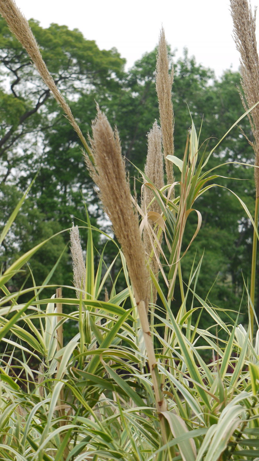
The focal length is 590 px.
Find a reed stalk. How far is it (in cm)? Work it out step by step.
Position in the image: (125, 234)
Edges: (98, 107), (165, 441)
Size in pixels = sqrt((165 - 98)^2 + (441 - 107)^2) = 341 px
Actual size: about 95.0 cm
Depth = focal length * actual size / size in pixels = 590 * 95.0 / 341 = 164.4 cm
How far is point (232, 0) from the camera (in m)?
2.39
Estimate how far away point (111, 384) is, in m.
1.88
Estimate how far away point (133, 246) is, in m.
1.65
